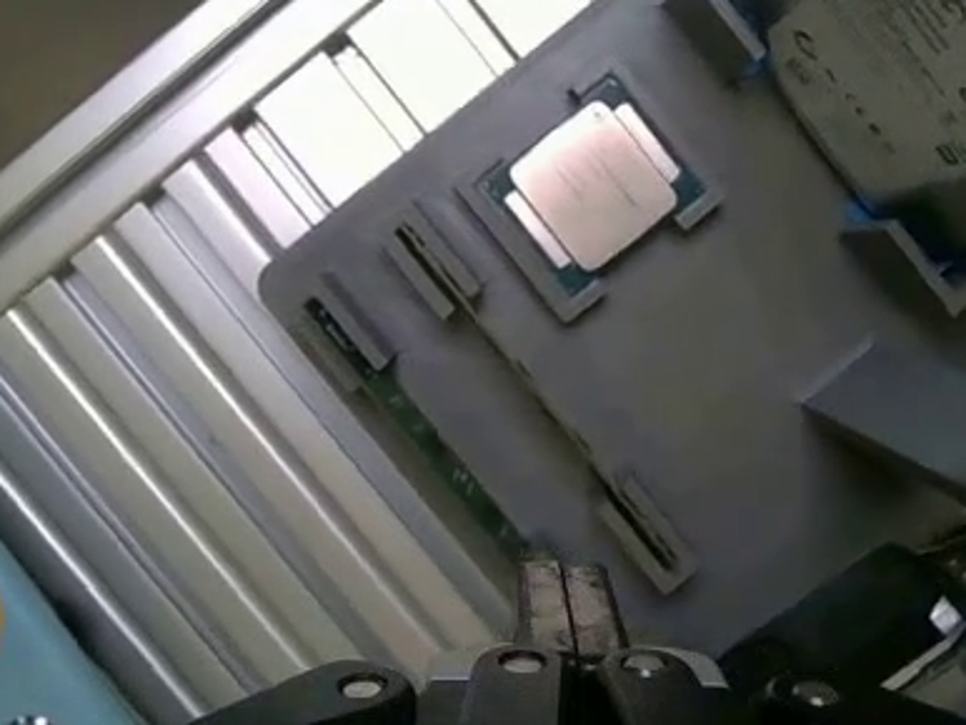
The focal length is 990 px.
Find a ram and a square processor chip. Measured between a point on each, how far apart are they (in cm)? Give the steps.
Ram: at (441, 441), depth ≈ 32.4 cm
Square processor chip: at (591, 191), depth ≈ 30.5 cm
Offset across the image ≈ 9.2 cm
Depth offset = 32.4 - 30.5 = 1.9 cm
Distance = sqrt(offset across the image^2 + depth offset^2) = sqrt(9.2^2 + 1.9^2) = 9.4 cm
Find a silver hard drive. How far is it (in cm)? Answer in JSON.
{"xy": [952, 58], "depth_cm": 21.6}
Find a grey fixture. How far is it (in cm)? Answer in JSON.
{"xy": [779, 481], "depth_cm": 32.3}
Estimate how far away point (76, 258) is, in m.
0.333
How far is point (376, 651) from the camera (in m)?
0.338
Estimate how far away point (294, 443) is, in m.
0.336
